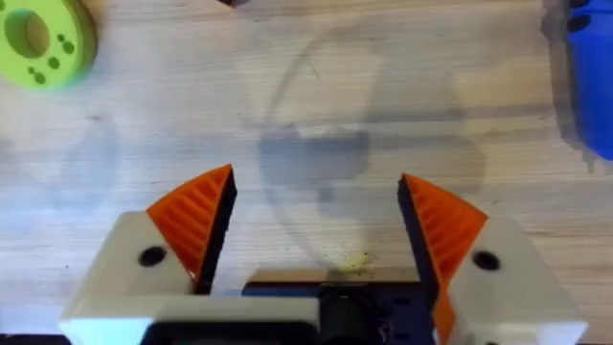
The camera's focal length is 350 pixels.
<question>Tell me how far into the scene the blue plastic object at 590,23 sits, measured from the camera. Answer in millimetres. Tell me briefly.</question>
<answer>235 mm or so.</answer>
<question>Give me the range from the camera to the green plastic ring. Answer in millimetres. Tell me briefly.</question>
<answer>Around 284 mm.</answer>
